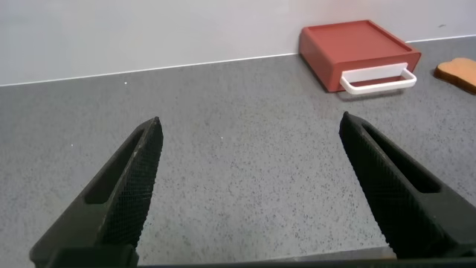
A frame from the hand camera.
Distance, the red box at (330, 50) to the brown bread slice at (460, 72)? It comes to 29.3 cm.
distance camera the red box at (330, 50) 56.6 cm from the camera.
